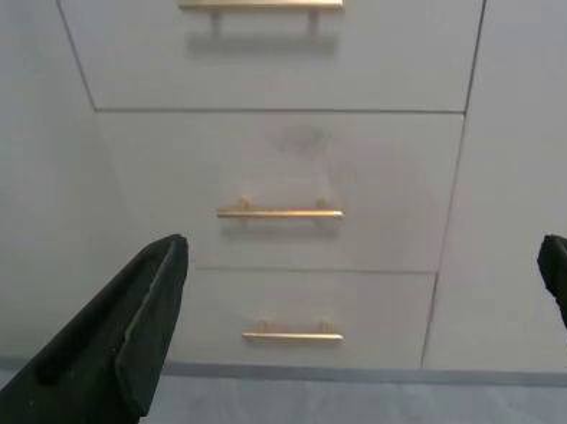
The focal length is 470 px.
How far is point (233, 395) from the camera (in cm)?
82.6
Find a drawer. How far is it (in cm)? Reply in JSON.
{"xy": [377, 56], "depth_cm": 48.8}
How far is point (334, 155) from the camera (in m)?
0.565
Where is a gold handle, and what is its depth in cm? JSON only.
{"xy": [239, 213], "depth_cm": 60.8}
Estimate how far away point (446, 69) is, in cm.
49.6
